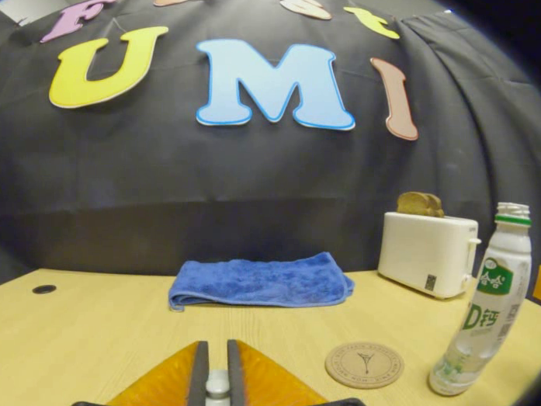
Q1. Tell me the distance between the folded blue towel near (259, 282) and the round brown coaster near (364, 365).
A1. 27.9 centimeters

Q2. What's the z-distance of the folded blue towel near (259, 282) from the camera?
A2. 44.1 centimeters

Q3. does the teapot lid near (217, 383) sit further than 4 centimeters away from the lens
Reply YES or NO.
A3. YES

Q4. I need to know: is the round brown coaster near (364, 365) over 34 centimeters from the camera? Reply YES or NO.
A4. NO

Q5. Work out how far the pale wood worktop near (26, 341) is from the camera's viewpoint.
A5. 14.7 centimeters

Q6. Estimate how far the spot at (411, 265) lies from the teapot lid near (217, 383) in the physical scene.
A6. 47.3 centimeters

